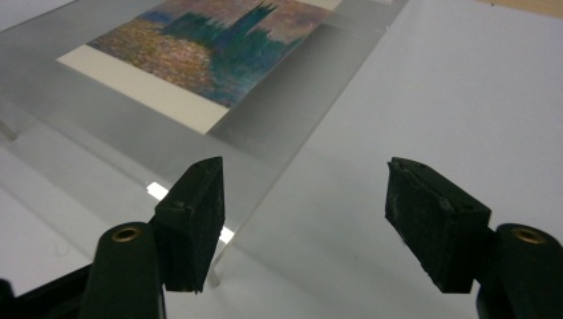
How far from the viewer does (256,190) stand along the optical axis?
199mm

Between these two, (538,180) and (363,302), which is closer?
(363,302)

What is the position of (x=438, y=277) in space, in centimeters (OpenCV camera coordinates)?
(4.0, 2.9, 7.1)

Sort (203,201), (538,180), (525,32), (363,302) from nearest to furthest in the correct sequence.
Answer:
1. (203,201)
2. (363,302)
3. (538,180)
4. (525,32)

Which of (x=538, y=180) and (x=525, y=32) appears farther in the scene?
(x=525, y=32)

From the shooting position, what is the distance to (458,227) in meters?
0.066

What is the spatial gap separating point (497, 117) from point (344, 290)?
0.169 meters

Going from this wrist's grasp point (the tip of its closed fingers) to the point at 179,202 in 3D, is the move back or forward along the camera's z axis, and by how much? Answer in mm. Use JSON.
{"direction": "back", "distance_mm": 42}

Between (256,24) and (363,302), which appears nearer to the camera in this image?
(363,302)

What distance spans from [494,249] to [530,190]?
16.4 cm

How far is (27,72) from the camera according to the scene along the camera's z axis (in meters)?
0.282

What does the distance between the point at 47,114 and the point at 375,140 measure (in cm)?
27.8

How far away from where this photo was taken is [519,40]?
24.3 centimetres

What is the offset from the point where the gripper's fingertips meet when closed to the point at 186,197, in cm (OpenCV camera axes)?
(-3.3, 0.1, -4.0)

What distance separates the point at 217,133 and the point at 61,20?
0.841 ft

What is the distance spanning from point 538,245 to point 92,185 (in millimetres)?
246

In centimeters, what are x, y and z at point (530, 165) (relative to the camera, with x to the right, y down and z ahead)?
(16.7, 0.3, 19.0)

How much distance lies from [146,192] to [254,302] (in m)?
0.107

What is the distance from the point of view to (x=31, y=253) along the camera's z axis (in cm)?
19.0

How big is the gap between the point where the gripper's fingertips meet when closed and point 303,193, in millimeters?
84

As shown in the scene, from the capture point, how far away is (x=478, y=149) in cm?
19.9

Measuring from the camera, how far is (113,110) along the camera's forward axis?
0.807 ft

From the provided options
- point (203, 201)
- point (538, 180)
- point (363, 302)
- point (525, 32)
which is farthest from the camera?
point (525, 32)

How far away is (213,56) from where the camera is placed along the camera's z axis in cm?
20.0

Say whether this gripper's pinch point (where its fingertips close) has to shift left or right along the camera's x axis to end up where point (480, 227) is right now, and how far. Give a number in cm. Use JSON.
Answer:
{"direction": "right", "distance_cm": 3.7}

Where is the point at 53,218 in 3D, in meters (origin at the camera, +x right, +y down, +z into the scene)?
(-0.159, 0.041, 0.201)

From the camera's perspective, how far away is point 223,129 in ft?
0.743
